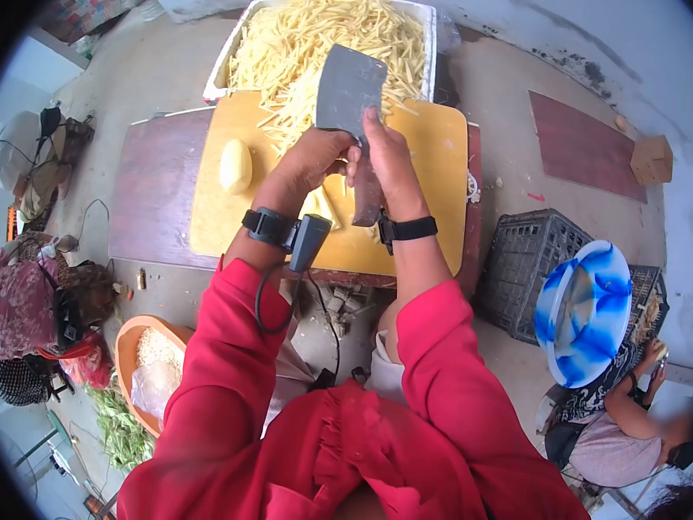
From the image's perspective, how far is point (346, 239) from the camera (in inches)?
20.74

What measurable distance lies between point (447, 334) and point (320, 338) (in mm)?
599

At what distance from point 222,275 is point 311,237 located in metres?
0.11

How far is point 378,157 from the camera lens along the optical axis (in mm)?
286

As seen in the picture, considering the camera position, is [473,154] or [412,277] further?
[473,154]

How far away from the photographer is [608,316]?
49.0 centimetres

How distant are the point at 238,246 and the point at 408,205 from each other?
0.20m

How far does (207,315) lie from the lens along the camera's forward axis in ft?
0.87

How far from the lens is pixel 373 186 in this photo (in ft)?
0.97

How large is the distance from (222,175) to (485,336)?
0.95 metres

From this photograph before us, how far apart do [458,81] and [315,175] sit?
0.86 metres

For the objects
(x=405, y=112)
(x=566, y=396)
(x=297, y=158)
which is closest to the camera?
(x=297, y=158)

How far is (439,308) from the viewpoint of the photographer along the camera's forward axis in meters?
0.29

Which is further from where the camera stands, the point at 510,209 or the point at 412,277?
the point at 510,209

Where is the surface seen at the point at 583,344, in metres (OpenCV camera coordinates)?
(0.701, 0.253, 0.527)

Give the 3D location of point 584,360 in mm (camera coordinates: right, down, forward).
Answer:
(650, 280, 473)

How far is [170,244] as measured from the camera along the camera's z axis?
0.54m

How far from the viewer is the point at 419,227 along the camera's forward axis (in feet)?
0.96

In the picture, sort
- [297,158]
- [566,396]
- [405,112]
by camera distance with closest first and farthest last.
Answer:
[297,158] → [405,112] → [566,396]

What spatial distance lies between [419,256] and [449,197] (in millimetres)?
281

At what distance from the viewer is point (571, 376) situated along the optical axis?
43.1 centimetres

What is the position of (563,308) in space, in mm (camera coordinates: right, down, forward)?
(597, 133, 546)
